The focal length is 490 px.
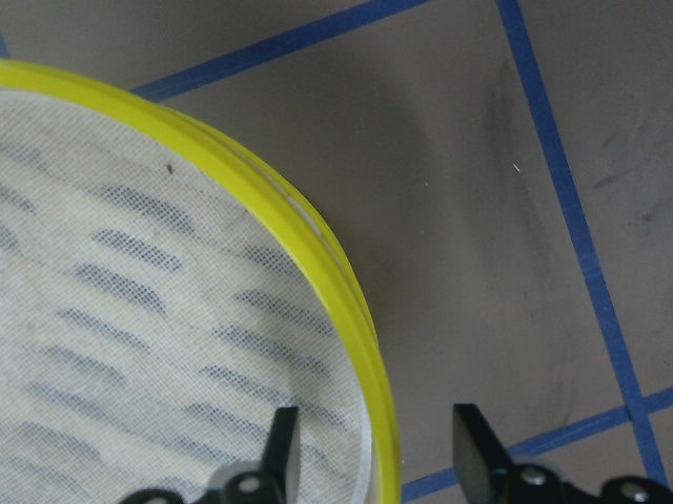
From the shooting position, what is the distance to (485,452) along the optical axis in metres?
0.125

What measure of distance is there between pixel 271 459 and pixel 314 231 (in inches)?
2.33

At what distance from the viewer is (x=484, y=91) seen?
9.43 inches

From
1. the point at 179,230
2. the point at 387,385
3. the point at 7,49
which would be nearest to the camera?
the point at 387,385

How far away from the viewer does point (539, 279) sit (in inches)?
9.80

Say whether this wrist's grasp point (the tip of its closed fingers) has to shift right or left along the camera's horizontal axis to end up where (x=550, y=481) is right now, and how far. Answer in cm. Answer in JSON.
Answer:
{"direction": "right", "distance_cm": 3.5}

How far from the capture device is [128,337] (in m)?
0.159

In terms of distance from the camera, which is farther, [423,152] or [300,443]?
[423,152]

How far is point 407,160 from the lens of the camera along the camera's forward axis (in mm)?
242

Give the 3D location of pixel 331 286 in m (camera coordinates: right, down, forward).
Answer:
(-0.003, 0.009, 0.119)

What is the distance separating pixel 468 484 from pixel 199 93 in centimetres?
20.4

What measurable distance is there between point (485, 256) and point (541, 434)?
0.100 meters

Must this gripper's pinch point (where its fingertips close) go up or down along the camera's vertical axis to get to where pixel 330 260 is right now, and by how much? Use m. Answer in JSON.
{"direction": "up", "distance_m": 0.057}

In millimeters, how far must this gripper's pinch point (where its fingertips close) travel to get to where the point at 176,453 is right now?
67

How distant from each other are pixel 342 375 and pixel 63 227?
101 millimetres

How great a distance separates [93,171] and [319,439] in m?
0.113

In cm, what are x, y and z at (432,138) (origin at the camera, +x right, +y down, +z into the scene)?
(4.5, -5.5, 24.1)

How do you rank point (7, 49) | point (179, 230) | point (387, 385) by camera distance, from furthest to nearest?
point (7, 49)
point (179, 230)
point (387, 385)

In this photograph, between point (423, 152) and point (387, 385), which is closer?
point (387, 385)

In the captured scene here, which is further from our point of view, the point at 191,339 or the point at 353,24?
the point at 353,24

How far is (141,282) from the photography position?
0.514 feet

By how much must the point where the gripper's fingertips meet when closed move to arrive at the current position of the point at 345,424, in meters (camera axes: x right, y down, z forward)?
(-0.010, -0.002, 0.000)

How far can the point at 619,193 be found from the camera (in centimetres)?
24.6

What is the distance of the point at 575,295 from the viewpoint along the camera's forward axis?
250 mm

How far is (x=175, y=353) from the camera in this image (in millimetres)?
159

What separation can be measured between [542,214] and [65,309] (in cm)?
21.3

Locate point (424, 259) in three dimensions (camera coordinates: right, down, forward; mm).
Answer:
(41, 6, 247)
